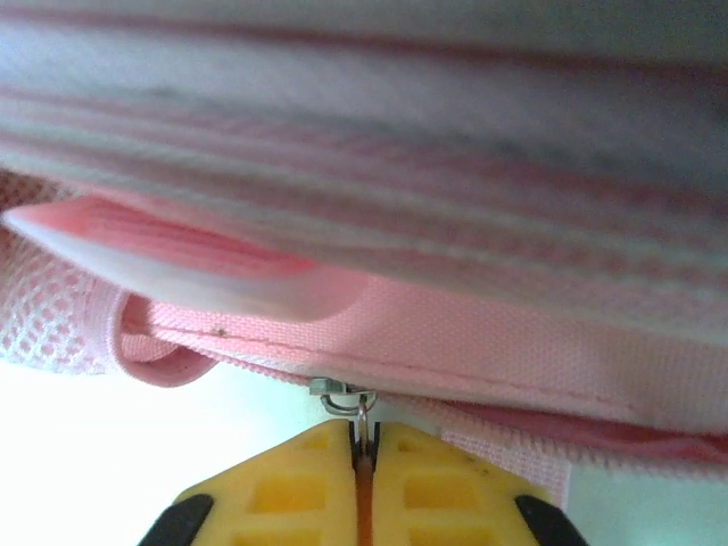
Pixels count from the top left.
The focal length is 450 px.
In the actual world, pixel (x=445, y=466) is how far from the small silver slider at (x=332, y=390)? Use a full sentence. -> A straight line from pixel (x=445, y=466) to the small silver slider at (x=332, y=390) would be 2.5 centimeters long.
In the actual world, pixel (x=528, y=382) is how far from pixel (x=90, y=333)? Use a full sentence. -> A straight line from pixel (x=528, y=382) to pixel (x=90, y=333) would be 7.7 centimeters long.
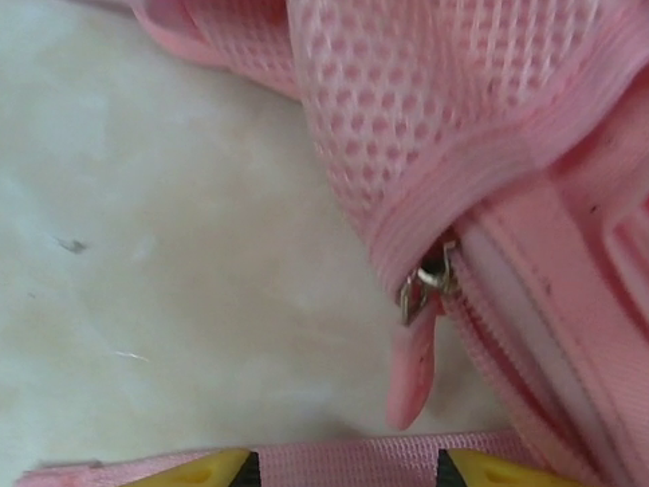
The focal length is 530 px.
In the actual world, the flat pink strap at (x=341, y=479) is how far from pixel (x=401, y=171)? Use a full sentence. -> A straight line from the flat pink strap at (x=341, y=479) to pixel (x=401, y=171) would be 7.3 centimeters long.
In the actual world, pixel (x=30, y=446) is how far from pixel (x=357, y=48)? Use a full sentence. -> A straight line from pixel (x=30, y=446) to pixel (x=357, y=48) would be 10.8 centimeters long.
